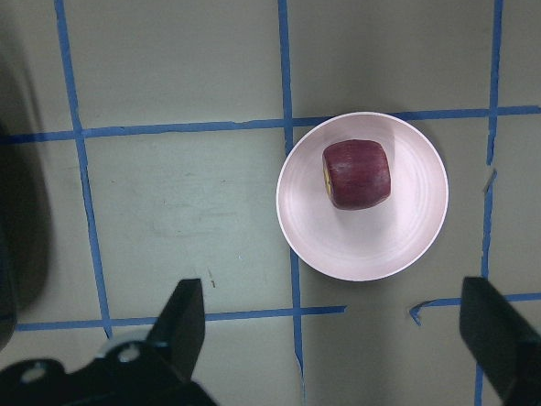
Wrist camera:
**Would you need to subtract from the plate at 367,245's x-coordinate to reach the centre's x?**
yes

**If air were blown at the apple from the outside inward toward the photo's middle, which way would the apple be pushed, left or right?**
left

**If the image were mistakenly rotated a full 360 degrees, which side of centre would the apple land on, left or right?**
right

